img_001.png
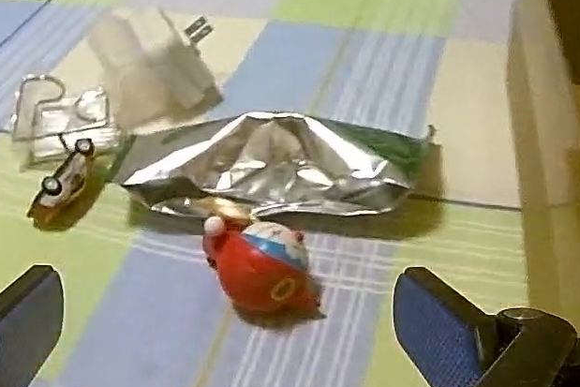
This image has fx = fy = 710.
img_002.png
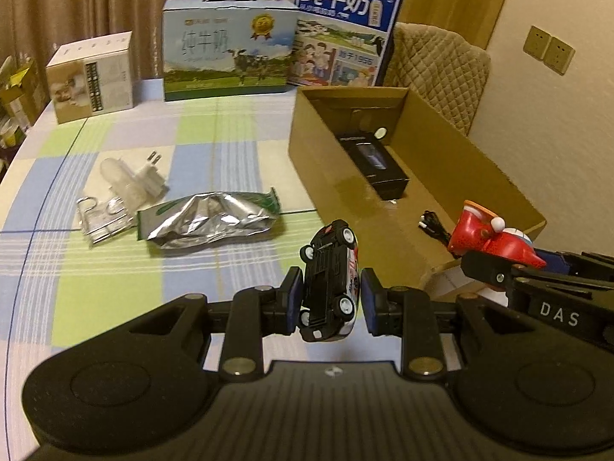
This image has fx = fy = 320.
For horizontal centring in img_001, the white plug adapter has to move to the right.
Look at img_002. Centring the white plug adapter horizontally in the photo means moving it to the right.
